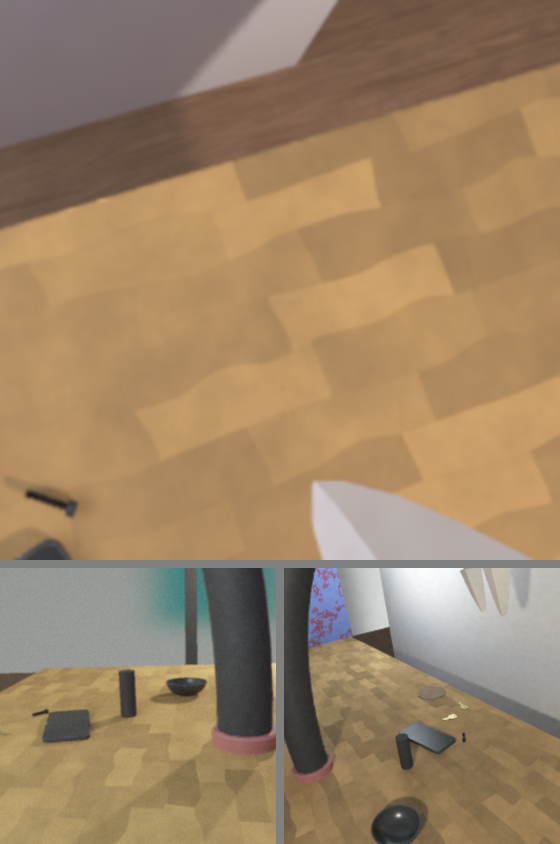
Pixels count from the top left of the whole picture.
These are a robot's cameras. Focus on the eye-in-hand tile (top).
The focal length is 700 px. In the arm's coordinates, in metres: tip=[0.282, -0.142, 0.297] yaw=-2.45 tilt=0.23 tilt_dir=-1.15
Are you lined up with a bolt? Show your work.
Bolt: pixel (52, 502)
Going straight down, the gripper lands at: (119, 389)
Gap right in the picture ≈ -0.038 m
Gap up in the picture ≈ -0.061 m
Picture right, in the arm's axes = (cos(yaw), sin(yaw)) = (cos(-2.45), sin(-2.45)) = (-0.770, -0.638)
Picture up, in the arm's axes = (-sin(yaw), cos(yaw)) = (0.638, -0.770)
Move = gap right * picture right + gap up * picture up = -0.038 * (-0.770, -0.638) + (-0.061) * (0.638, -0.770) = (-0.010, 0.071) m
Target = tip + move = (0.282, -0.142) + (-0.010, 0.071) = (0.272, -0.071) m
Distance to move = sqrt((-0.010)^2 + 0.071^2) = 0.072 m
Lined up (within 0.02 m)? 0.072 >= 0.02, so no
